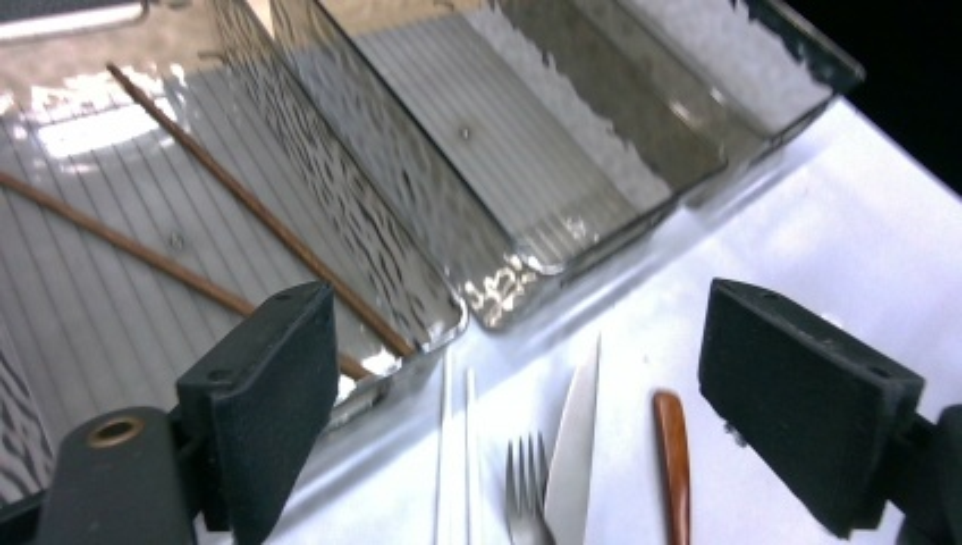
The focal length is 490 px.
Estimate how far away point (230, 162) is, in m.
0.28
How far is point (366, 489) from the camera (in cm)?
22.2
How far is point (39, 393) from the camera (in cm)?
20.6
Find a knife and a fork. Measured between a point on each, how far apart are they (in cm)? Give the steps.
Knife: pixel (570, 475), depth: about 23.3 cm
Fork: pixel (525, 487), depth: about 23.3 cm
Difference across the image: about 2.2 cm
Depth difference = 23.3 - 23.3 = 0.0 cm
Straight-line distance = sqrt(difference across the image^2 + depth difference^2) = sqrt(2.2^2 + 0.0^2) = 2.2 cm
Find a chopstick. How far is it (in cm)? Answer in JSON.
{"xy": [395, 341], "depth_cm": 25.0}
